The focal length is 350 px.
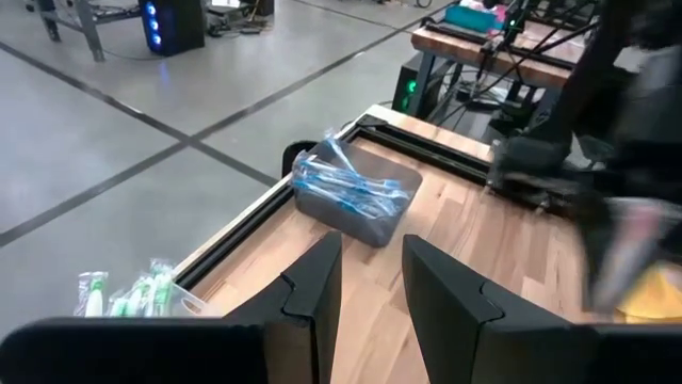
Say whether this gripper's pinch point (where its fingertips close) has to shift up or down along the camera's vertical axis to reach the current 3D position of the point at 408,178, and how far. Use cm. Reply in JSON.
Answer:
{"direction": "up", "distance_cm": 4.8}

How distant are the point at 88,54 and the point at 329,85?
212.4cm

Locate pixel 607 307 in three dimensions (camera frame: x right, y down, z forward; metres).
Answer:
(0.167, 0.071, 0.215)

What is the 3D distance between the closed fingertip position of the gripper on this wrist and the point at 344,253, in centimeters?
44.9

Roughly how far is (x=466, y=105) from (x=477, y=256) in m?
2.506

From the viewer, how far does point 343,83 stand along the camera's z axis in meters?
3.255

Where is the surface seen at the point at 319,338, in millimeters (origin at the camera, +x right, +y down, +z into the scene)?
(-5, 27, 65)

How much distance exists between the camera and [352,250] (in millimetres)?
558

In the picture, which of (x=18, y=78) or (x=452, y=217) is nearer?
(x=452, y=217)

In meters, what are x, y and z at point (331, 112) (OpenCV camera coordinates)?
(-0.091, -0.666, 2.796)

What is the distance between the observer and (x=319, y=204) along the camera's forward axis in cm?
57.5

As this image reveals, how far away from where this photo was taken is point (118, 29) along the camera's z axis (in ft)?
11.554

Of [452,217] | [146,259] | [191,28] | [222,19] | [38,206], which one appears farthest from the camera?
[222,19]

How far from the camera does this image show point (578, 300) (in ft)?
1.786

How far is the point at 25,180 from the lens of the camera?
5.729 ft

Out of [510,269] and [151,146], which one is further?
[151,146]

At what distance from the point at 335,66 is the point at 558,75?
8.028 feet

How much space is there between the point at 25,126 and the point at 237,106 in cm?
129.1

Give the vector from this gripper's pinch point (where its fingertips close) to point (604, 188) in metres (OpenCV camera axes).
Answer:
(0.170, -0.024, 0.126)

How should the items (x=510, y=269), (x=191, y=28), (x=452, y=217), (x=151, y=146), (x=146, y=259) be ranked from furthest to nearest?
(x=191, y=28), (x=151, y=146), (x=146, y=259), (x=452, y=217), (x=510, y=269)

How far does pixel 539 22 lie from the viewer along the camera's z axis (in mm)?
2023

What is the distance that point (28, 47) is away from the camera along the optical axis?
2.935 metres

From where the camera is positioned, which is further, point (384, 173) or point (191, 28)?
point (191, 28)

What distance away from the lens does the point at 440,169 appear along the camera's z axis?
0.774m

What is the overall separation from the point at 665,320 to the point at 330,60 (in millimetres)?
3627

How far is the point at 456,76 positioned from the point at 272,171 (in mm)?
1721

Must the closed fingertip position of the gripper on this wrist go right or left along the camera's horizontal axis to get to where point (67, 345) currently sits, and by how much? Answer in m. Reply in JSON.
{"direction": "left", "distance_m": 0.039}
